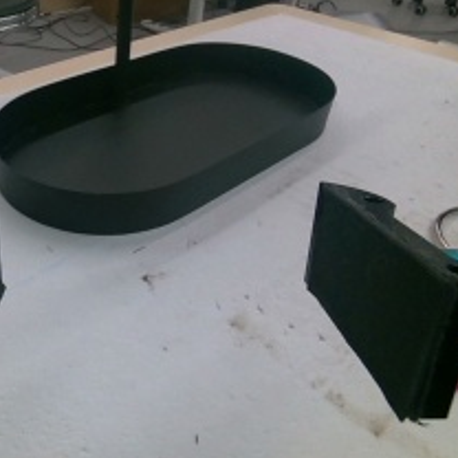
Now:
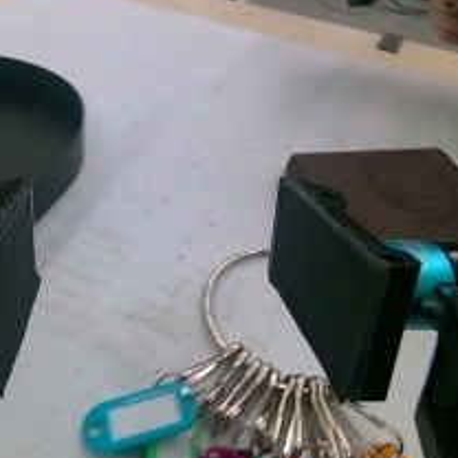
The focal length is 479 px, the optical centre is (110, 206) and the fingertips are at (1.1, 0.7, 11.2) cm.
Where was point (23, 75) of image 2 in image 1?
[280, 64]
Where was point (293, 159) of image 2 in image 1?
out of view
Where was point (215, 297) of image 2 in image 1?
[443, 228]
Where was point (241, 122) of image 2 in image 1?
out of view
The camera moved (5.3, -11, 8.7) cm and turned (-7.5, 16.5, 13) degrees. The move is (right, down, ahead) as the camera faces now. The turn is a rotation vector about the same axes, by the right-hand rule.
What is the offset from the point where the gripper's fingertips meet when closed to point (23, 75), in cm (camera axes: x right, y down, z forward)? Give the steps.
In image 1: (280, 64)
Lens distortion: small
Without the rotation = (280, 64) rotated by (7.5, -16.5, -13) degrees = (98, -18)
Disparity in y = -18 - 75 = -93 px
Pixels from centre = -18 - 206 = -224 px
Depth = (focal length · move down - pixels from centre · move ahead) / disparity = (479 · (-11) - (-224) · 8.7) / (-93) = (-5269 - (-1948.8)) / (-93) = -3320.2 / (-93) = 35.7 cm
Right of the camera = (x - centre x) · depth / focal length = (23 - 110) · 35.7 / 479 = -6.5 cm
Down from the camera = (y - centre y) · depth / focal length = (75 - 206) · 35.7 / 479 = -9.8 cm
From the fingertips = (right, down, depth) - fingertips = (-6.5, -9.8, 35.7) - (1.1, 0.7, 11.2) = (-7.6, -10.5, 24.5) cm
Between the fingers? no
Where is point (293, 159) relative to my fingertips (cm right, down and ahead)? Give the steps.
In image 1: out of view, so can't triangulate
Depth by eye ≈ 29.0 cm
Right of the camera = (x - centre x) · depth / focal length = (293 - 110) · 29.0 / 479 = 11.1 cm
Down from the camera = (y - centre y) · depth / focal length = (159 - 206) · 29.0 / 479 = -2.8 cm
From the fingertips = (right, down, depth) - fingertips = (11.1, -2.8, 29.0) - (1.1, 0.7, 11.2) = (10.0, -3.5, 17.8) cm
Between the fingers? no
